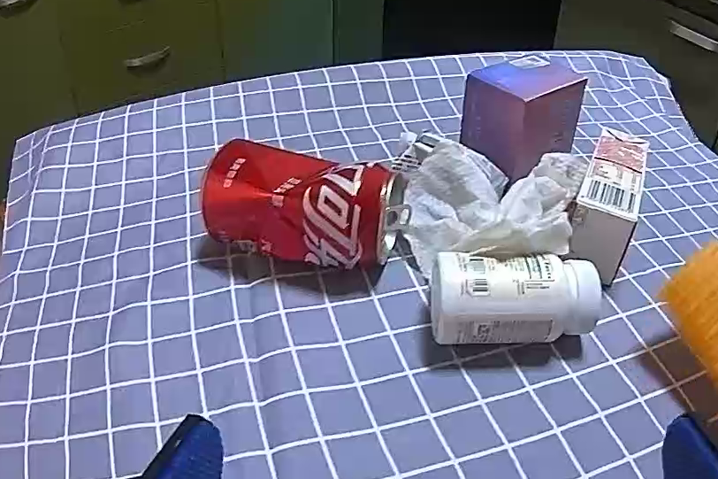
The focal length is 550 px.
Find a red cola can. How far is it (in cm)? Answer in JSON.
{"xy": [300, 204], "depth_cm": 28.5}
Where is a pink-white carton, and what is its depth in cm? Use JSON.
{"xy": [609, 204], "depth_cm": 30.4}
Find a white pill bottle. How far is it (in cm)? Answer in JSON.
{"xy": [512, 298], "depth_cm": 26.2}
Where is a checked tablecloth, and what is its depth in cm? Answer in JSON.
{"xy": [282, 398], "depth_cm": 25.3}
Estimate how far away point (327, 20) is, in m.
1.609
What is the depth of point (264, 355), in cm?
27.2
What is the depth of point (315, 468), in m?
0.229
